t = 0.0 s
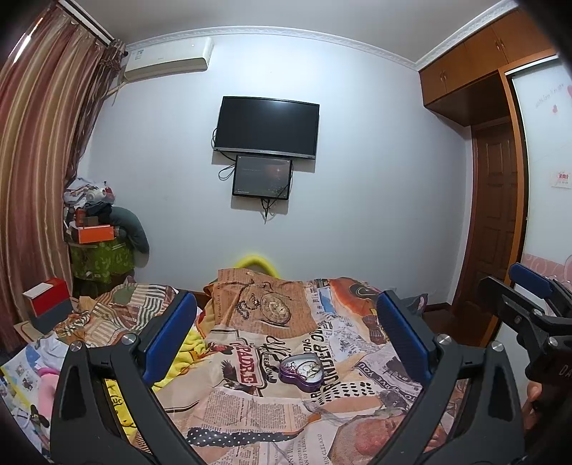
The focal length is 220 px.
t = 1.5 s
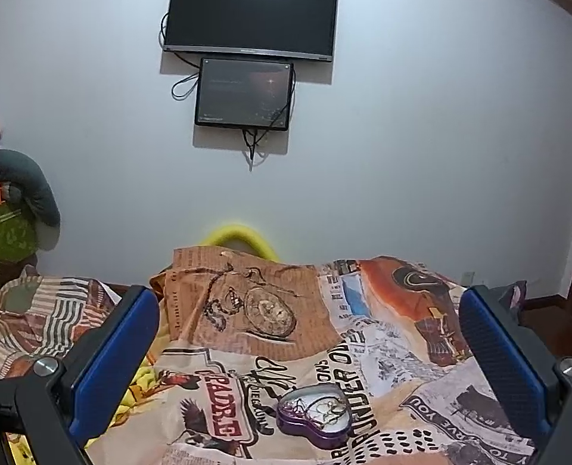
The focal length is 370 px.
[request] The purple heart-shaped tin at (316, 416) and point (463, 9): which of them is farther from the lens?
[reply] Point (463, 9).
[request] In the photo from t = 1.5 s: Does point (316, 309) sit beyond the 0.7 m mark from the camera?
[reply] Yes.
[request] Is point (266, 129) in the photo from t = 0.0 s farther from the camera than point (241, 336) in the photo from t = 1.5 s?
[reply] Yes.
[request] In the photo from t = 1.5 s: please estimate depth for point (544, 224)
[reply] 1.80 m.
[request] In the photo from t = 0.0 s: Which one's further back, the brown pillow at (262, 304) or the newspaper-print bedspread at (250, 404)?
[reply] The brown pillow.
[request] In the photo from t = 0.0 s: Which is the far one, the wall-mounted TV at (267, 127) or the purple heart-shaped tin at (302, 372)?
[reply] The wall-mounted TV.
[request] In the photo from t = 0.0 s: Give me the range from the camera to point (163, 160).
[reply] 1.47 m.
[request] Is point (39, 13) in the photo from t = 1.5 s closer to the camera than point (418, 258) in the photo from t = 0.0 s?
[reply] Yes.
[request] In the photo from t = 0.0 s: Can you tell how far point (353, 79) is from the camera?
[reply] 1.50 m.
